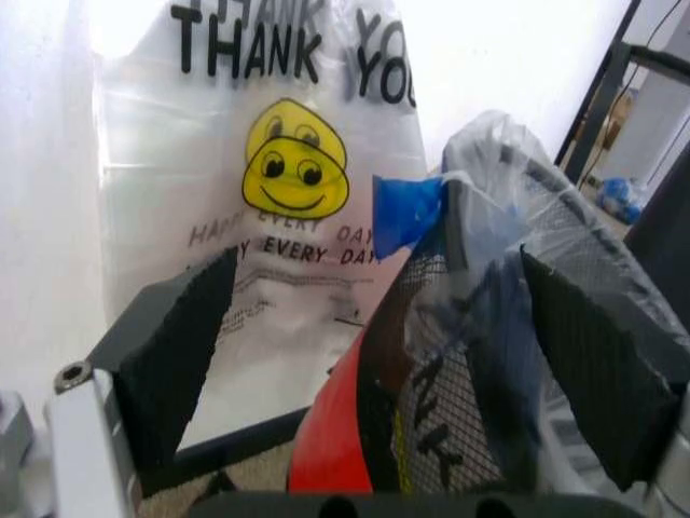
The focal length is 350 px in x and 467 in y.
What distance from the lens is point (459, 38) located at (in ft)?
1.25

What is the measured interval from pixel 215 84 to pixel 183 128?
0.03m

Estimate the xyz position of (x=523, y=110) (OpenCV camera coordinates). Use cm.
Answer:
(25.6, -16.0, 49.3)

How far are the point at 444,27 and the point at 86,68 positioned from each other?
12.66 inches

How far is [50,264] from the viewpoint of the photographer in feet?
0.93

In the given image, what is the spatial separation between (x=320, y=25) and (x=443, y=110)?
194 mm

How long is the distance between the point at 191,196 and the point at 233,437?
31.9 cm

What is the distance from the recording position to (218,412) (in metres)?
0.46

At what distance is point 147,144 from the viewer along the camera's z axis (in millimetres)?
233

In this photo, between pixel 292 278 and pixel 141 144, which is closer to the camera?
pixel 141 144

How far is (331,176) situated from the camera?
1.097 ft

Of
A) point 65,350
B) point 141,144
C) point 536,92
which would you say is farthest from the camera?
point 536,92

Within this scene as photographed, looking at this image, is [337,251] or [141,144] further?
[337,251]

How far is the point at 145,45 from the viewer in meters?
0.21

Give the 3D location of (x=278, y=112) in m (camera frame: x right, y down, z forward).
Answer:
(-0.056, -0.097, 0.305)

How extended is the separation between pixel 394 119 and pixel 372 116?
2.1 centimetres

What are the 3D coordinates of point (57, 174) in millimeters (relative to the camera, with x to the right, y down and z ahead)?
(-212, -49, 258)

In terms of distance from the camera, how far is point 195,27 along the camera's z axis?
22.1 cm

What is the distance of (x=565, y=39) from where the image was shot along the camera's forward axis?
0.47 metres

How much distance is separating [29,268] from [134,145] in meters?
0.14

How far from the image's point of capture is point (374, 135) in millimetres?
326

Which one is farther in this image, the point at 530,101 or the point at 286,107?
the point at 530,101

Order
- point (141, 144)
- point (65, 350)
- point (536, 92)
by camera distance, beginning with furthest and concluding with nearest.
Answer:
point (536, 92), point (65, 350), point (141, 144)
